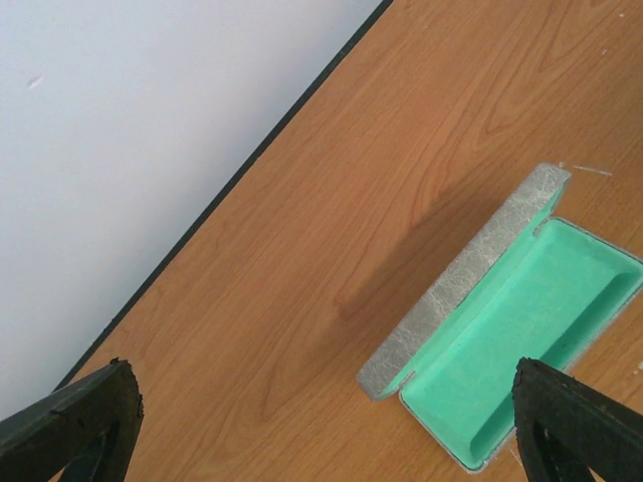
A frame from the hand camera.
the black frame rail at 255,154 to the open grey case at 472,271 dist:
32.5 cm.
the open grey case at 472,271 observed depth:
20.6 cm.
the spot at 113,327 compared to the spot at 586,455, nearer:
The spot at 586,455.
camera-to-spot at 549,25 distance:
33.2 cm.
